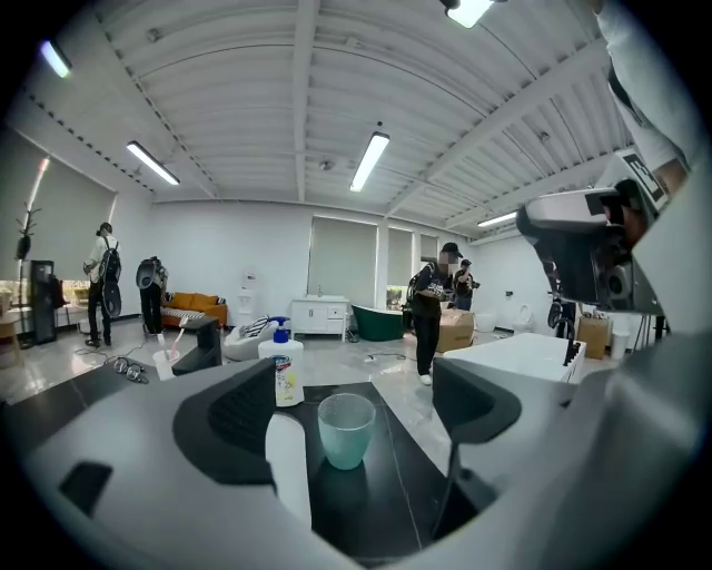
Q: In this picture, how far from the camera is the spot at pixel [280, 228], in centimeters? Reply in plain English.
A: The spot at pixel [280, 228] lies at roughly 316.3 cm from the camera.
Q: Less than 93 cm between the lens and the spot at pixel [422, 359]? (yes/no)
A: no
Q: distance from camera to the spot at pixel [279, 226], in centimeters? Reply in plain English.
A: The estimated depth of the spot at pixel [279, 226] from the camera is 315.6 cm.
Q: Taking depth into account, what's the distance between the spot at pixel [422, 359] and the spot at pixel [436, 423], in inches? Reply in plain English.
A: The estimated distance from the spot at pixel [436, 423] to the spot at pixel [422, 359] is 29.7 in.
